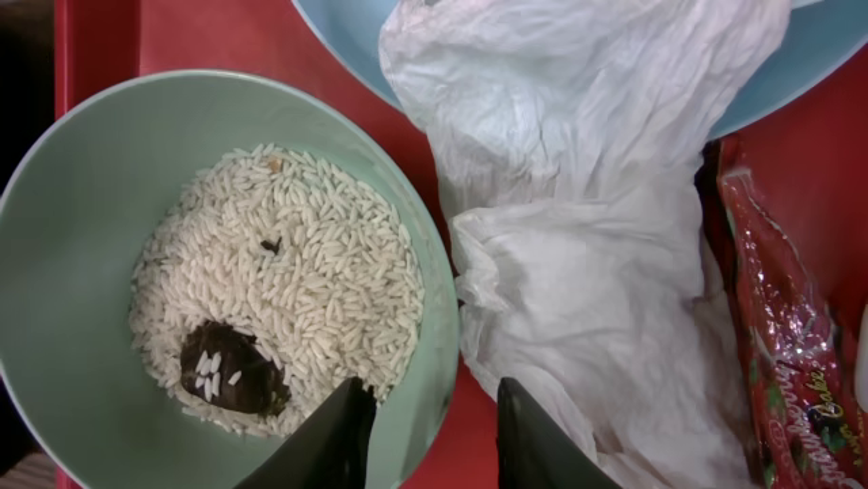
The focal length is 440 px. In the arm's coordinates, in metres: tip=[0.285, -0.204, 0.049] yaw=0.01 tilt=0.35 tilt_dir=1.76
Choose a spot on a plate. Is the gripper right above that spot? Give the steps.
Plate: at (827, 33)
Going straight down, the gripper lands at: (435, 369)
Gap right in the picture ~ 0.103 m
Gap up in the picture ~ 0.089 m
Picture right, in the arm's axes = (cos(yaw), sin(yaw)) = (cos(0.01), sin(0.01)) = (1.000, 0.010)
Picture up, in the arm's axes = (-sin(yaw), cos(yaw)) = (-0.010, 1.000)
Move = gap right * picture right + gap up * picture up = 0.103 * (1.000, 0.010) + 0.089 * (-0.010, 1.000) = (0.102, 0.090) m
New position = tip + move = (0.285, -0.204) + (0.102, 0.090) = (0.387, -0.114) m
Distance to move = sqrt(0.102**2 + 0.090**2) = 0.136 m
Lined up (within 0.02 m)? 0.136 >= 0.02, so no
